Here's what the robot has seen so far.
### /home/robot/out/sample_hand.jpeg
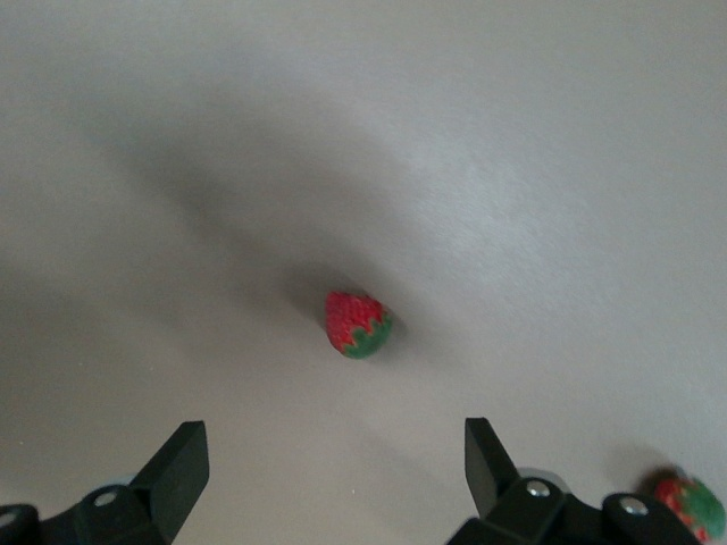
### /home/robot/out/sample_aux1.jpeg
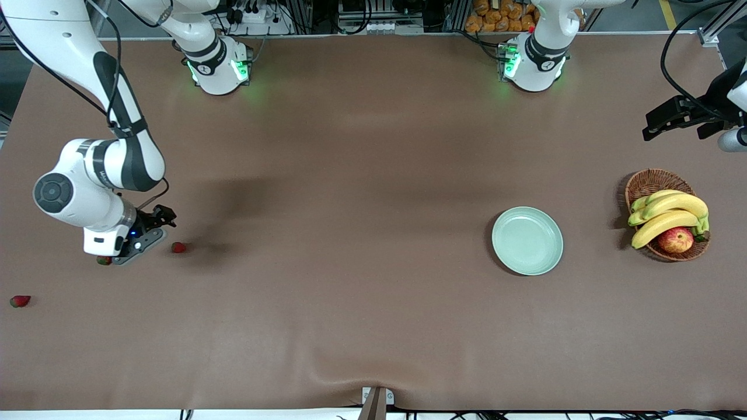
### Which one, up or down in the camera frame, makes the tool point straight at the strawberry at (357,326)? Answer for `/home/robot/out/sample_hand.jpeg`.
Up

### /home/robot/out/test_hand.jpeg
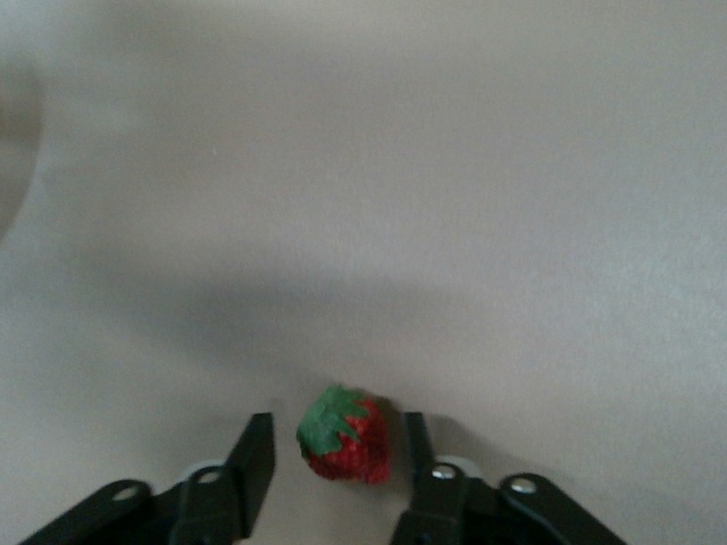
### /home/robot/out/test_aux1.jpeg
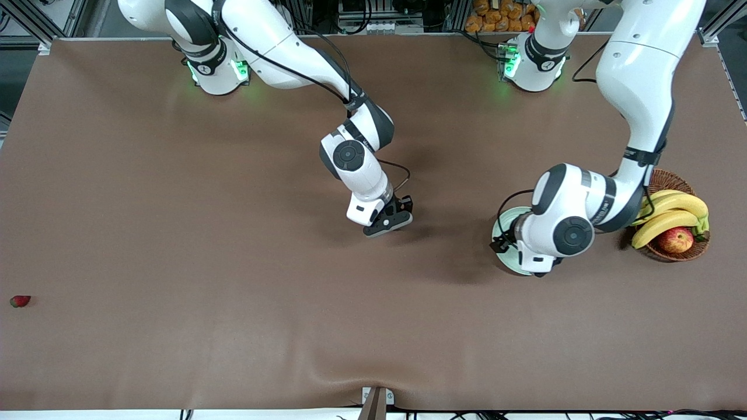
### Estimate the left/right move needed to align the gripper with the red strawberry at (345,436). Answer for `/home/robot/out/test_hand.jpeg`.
0.4 centimeters to the right

